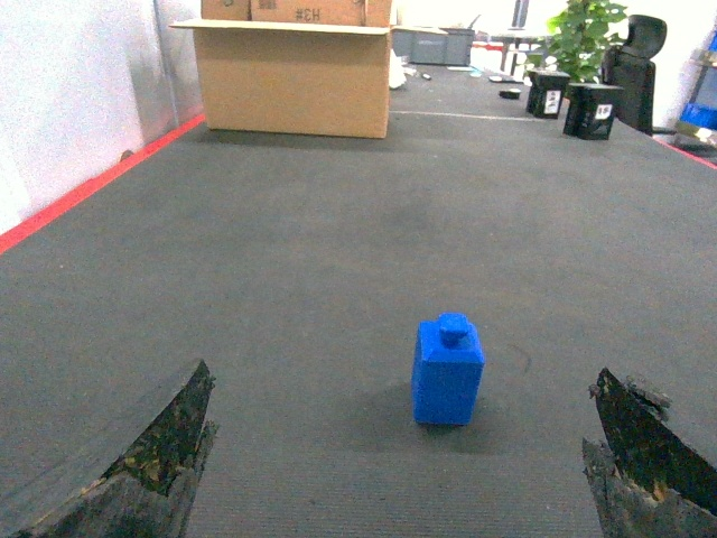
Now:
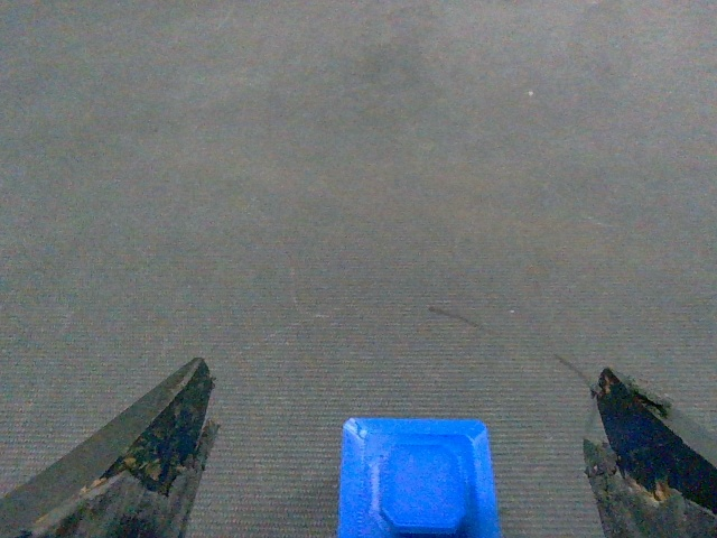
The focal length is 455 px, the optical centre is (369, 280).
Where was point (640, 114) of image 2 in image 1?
[554, 247]
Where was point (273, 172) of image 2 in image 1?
[349, 264]
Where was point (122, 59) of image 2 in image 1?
[244, 206]
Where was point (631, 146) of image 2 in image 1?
[549, 261]
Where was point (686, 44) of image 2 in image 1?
[582, 215]
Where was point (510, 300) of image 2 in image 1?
[483, 321]
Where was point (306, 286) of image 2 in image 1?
[377, 311]
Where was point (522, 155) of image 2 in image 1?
[488, 263]
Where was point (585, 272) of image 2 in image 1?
[522, 312]
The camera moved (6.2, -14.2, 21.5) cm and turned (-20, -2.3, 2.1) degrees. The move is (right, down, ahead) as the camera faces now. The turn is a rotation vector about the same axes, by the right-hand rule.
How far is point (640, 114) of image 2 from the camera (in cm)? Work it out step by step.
In image 1: (554, 247)
Lens distortion: small
With the camera's turn undone = (554, 247) rotated by (20, 2.3, -2.1) degrees = (590, 65)
Parallax in x = 590 - 640 = -50 px
Pixels from centre = 590 - 369 = 221 px
Depth = (focal length * move right - pixels from centre * move ahead) / parallax = (455 * 6.2 - 221 * 21.5) / (-50) = (2821 - 4751.5) / (-50) = -1930.5 / (-50) = 38.6 cm
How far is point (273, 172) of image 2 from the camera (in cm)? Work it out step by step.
In image 1: (349, 264)
Lens distortion: small
With the camera's turn undone = (349, 264) rotated by (20, 2.3, -2.1) degrees = (363, 97)
Parallax in x = 363 - 273 = 90 px
Pixels from centre = 363 - 369 = -6 px
Depth = (focal length * move right - pixels from centre * move ahead) / parallax = (455 * 6.2 - (-6) * 21.5) / 90 = (2821 - (-129)) / 90 = 2950 / 90 = 32.8 cm
